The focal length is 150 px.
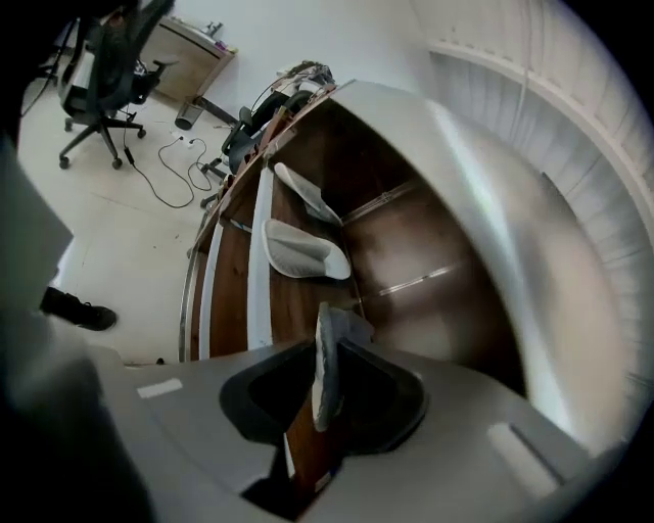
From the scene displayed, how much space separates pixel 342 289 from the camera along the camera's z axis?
18.24 inches

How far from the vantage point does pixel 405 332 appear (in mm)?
433

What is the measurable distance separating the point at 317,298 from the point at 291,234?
150 millimetres

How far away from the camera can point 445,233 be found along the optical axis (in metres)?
0.437

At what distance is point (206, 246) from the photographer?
0.665 metres

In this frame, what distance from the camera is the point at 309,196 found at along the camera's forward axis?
0.377 meters

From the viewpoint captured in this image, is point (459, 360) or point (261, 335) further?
point (459, 360)

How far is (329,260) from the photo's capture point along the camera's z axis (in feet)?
1.207

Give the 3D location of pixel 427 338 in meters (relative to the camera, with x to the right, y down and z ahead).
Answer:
(0.300, 0.235, 0.390)

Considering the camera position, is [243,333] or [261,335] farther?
[243,333]

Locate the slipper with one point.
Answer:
(325, 338)

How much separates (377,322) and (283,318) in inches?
14.58

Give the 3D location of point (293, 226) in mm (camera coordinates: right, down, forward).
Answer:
(-82, -83, 356)

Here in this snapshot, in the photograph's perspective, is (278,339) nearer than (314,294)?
Yes

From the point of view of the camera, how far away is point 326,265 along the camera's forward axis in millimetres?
357

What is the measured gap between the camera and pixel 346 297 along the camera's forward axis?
47.1 centimetres

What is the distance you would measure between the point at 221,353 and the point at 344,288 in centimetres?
42.5

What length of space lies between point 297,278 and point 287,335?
11.3 centimetres
